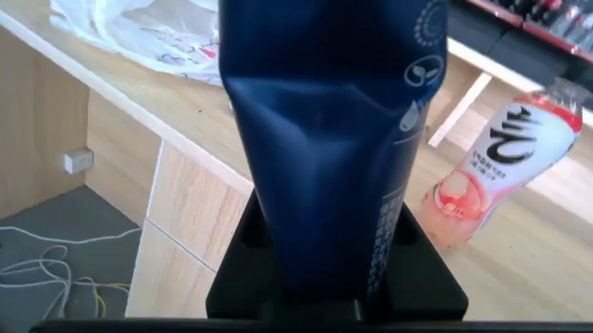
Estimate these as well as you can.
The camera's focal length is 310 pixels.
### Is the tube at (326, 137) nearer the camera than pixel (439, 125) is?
Yes.

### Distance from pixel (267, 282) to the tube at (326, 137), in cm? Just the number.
4.1

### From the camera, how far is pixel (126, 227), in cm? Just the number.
124.7

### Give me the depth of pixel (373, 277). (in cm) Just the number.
6.7

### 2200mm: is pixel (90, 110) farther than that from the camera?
No.

